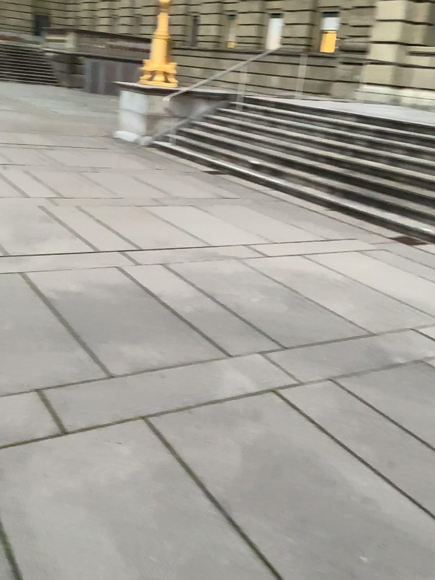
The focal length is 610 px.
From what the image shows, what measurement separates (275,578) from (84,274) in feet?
9.72

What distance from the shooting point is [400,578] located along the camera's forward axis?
2.04 metres

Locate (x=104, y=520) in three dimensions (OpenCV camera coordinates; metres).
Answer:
(-0.39, 0.79, 2.12)

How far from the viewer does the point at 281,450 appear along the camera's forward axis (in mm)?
2658

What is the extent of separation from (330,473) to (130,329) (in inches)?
63.1

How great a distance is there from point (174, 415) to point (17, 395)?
28.7 inches

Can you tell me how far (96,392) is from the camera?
294cm

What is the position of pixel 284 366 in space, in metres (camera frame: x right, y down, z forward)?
(0.37, 0.43, 3.46)

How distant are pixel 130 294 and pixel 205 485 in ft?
6.81

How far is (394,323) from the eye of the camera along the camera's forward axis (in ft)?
14.1

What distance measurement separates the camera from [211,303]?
4.26m

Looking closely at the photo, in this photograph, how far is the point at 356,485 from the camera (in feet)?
8.16

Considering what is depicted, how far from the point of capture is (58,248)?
495cm

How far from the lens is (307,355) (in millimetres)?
3642

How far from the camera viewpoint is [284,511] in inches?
89.9

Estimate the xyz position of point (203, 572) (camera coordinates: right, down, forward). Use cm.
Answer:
(-5, 90, 196)

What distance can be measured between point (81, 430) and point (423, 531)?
1.41 meters
